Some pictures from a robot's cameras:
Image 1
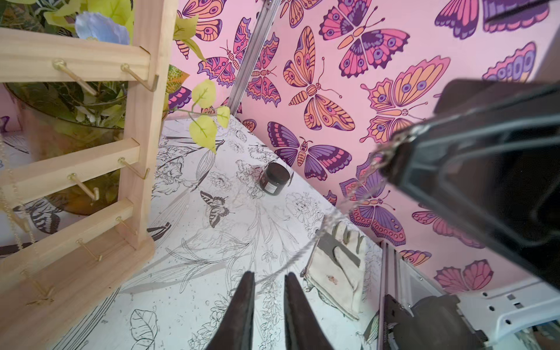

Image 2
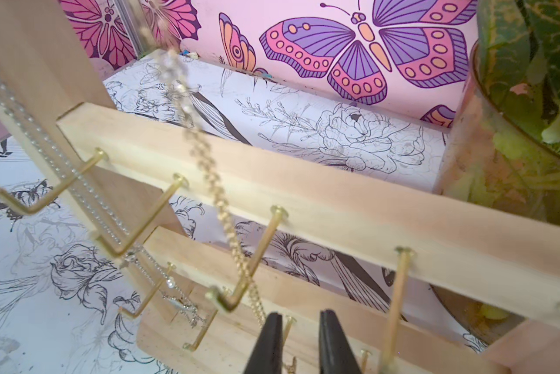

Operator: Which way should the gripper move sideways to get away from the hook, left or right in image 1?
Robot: Right.
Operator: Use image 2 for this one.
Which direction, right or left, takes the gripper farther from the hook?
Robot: Left.
